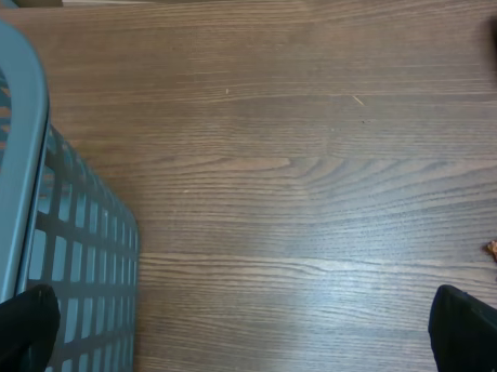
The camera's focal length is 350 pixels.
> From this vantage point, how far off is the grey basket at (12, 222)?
14.9 cm
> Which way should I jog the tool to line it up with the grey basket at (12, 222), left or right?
left
